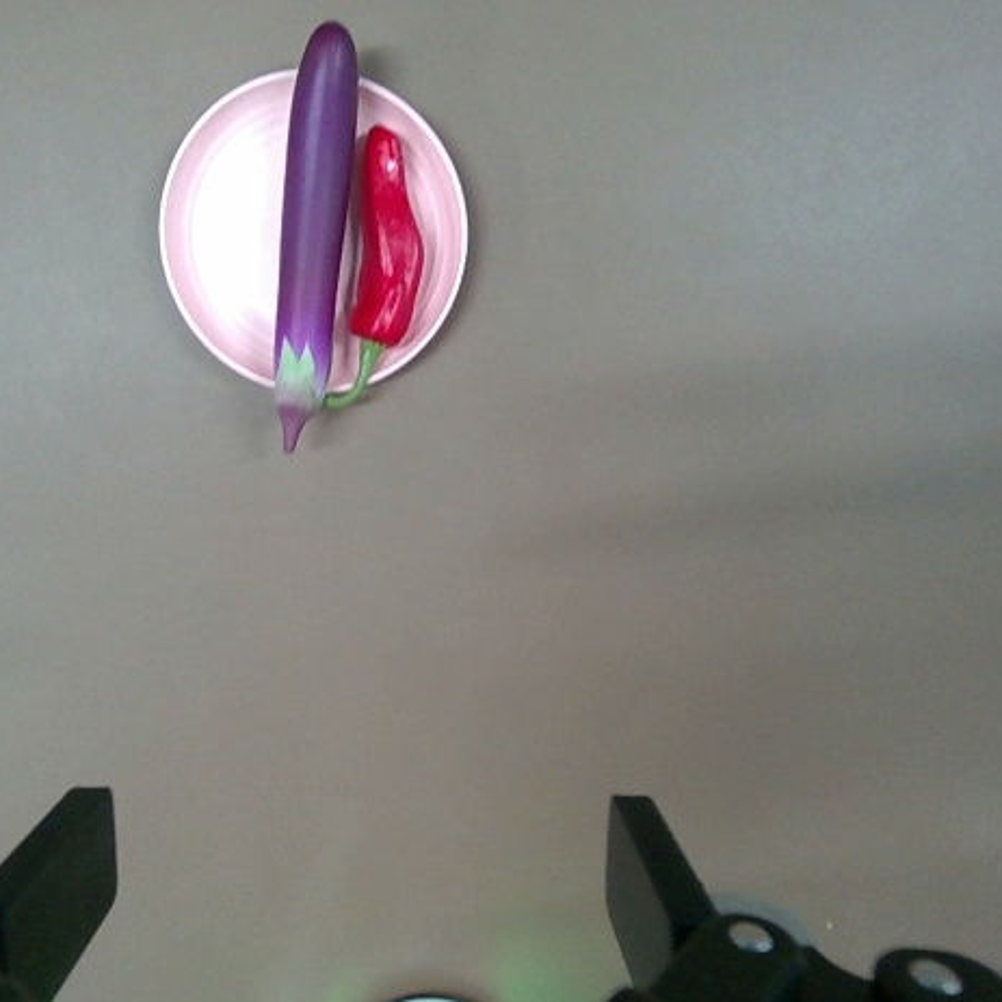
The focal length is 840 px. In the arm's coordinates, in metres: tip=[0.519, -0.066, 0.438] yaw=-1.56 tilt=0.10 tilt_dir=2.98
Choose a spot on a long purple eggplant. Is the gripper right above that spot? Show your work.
Long purple eggplant: pixel (319, 163)
Spot straight below the gripper: (411, 499)
Offset right in the image ≈ -0.049 m
Offset up in the image ≈ 0.213 m
Image right, in the arm's axes = (cos(yaw), sin(yaw)) = (cos(-1.56), sin(-1.56)) = (0.011, -1.000)
Image up, in the arm's axes = (-sin(yaw), cos(yaw)) = (1.000, 0.011)
Move = offset right * image right + offset up * image up = -0.049 * (0.011, -1.000) + 0.213 * (1.000, 0.011) = (0.212, 0.051) m
New position = tip + move = (0.519, -0.066) + (0.212, 0.051) = (0.731, -0.015) m
Length of the move = sqrt(0.212^2 + 0.051^2) = 0.218 m
Lined up (within 0.02 m)? 0.218 >= 0.02, so no
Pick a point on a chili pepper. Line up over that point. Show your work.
Chili pepper: pixel (392, 239)
Spot straight below the gripper: (411, 499)
Offset right in the image ≈ -0.007 m
Offset up in the image ≈ 0.170 m
Image right, in the arm's axes = (cos(yaw), sin(yaw)) = (cos(-1.56), sin(-1.56)) = (0.011, -1.000)
Image up, in the arm's axes = (-sin(yaw), cos(yaw)) = (1.000, 0.011)
Move = offset right * image right + offset up * image up = -0.007 * (0.011, -1.000) + 0.170 * (1.000, 0.011) = (0.170, 0.009) m
New position = tip + move = (0.519, -0.066) + (0.170, 0.009) = (0.689, -0.057) m
Length of the move = sqrt(0.170^2 + 0.009^2) = 0.170 m
Already lined up (within 0.02 m)? 0.170 >= 0.02, so no
